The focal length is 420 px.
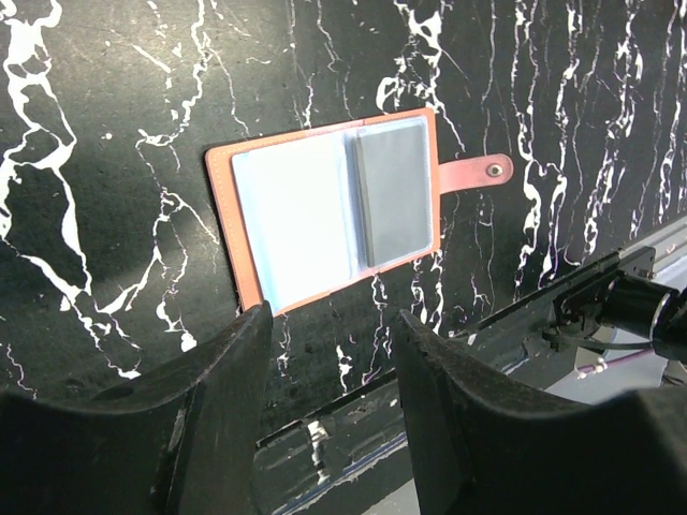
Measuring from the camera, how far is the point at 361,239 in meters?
0.28

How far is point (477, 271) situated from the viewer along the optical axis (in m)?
0.36

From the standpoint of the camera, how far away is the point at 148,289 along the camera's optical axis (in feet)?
0.72

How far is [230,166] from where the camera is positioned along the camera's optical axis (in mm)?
219

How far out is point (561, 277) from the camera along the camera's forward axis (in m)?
0.44

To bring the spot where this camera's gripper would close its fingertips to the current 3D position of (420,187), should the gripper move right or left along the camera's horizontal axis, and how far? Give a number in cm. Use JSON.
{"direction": "right", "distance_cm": 5.9}

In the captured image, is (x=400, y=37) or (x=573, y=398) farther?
(x=573, y=398)

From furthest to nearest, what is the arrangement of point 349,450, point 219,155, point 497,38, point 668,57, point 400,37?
1. point 668,57
2. point 349,450
3. point 497,38
4. point 400,37
5. point 219,155

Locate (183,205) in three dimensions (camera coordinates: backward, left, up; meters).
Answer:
(-0.218, 0.079, 0.029)

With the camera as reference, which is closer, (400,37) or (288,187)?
(288,187)

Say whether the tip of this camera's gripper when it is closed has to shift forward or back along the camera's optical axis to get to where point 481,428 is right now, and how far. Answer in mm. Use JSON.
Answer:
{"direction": "back", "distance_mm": 91}

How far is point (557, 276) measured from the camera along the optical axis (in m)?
0.43

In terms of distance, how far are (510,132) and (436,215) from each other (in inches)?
3.95

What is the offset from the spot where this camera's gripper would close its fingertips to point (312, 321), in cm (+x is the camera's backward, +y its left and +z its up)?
(-13.3, 1.3, -2.2)

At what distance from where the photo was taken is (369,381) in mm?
326

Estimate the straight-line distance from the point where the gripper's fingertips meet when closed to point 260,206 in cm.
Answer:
10.1

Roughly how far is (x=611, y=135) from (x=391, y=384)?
1.085 ft

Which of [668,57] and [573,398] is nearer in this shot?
[668,57]

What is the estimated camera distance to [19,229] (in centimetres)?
18.3

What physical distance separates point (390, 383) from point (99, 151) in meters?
0.26

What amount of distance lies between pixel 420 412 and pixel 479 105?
272mm

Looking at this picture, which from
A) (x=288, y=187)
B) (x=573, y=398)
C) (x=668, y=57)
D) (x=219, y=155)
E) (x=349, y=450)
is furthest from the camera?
(x=573, y=398)

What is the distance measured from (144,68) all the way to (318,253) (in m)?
0.13

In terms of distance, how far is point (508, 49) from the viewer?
0.31 m

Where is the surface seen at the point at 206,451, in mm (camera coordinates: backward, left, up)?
(-78, 24, -35)

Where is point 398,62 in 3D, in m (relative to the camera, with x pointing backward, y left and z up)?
(-0.263, -0.040, 0.124)

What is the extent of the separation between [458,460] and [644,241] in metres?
0.59
